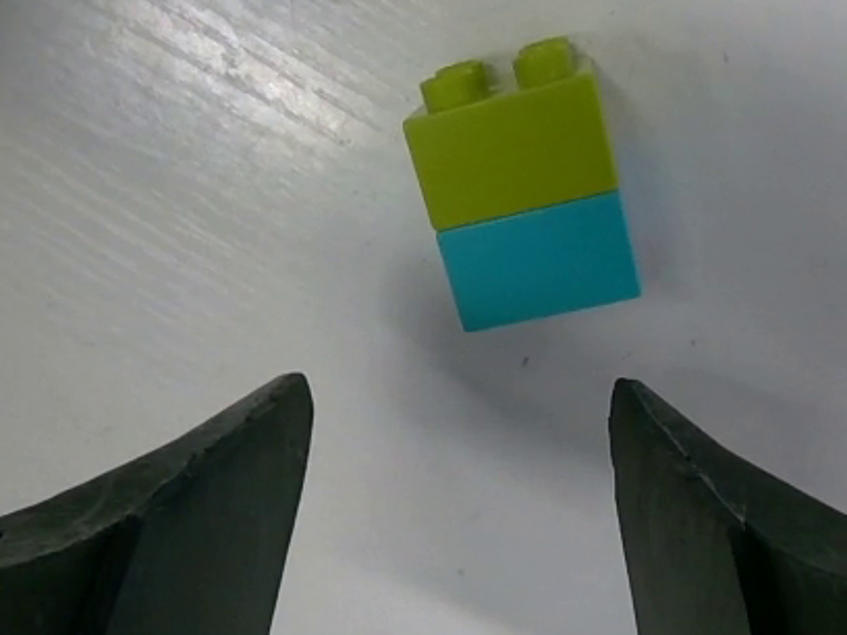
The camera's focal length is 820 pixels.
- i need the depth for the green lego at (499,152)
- 13.0 cm.
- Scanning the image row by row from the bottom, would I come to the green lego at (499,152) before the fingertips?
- No.
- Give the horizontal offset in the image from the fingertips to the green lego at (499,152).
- Right: 0.7 cm.
